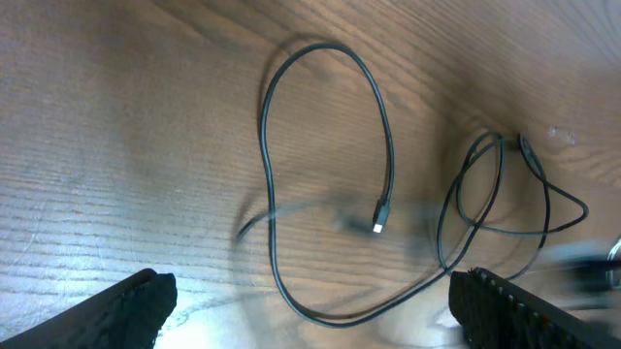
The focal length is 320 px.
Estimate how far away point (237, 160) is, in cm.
23.8
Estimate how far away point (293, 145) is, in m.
0.259
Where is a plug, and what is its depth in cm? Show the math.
Position in the image: (382, 209)
Endpoints: (377, 231), (385, 199)
Apparent span = sqrt((385 - 377)^2 + (231 - 199)^2) = 33 px
Real span: about 3.3 cm
Distance from the camera = focal length * real span / apparent span = 320 * 3.3 / 33 = 32.0 cm
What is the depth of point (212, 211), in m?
0.234
